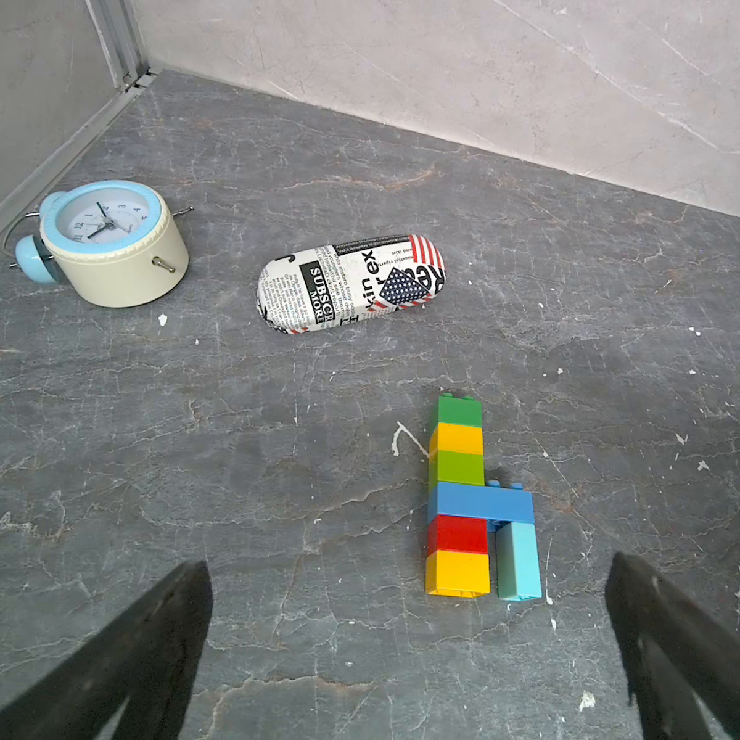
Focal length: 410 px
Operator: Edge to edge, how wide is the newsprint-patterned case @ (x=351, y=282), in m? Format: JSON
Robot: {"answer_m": 0.060}
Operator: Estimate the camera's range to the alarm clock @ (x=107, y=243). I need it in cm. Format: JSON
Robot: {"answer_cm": 28.6}
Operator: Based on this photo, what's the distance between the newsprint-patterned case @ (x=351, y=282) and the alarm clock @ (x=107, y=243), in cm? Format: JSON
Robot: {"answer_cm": 16.9}
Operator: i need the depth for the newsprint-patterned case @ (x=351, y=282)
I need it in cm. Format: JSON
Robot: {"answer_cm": 33.0}
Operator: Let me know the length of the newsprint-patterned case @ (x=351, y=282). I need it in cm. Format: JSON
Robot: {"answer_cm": 16.0}
